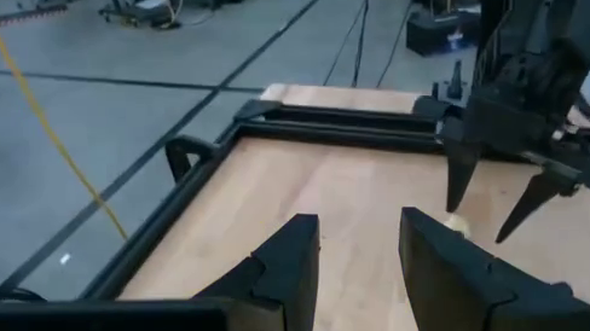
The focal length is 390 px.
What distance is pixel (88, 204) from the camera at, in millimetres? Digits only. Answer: 1831
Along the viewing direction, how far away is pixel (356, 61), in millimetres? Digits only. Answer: 2855
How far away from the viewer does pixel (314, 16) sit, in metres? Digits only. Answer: 3.777
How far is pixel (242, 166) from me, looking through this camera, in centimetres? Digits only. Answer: 53.1
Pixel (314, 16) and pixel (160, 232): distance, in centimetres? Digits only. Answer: 369.3
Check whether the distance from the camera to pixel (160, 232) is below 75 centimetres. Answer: yes
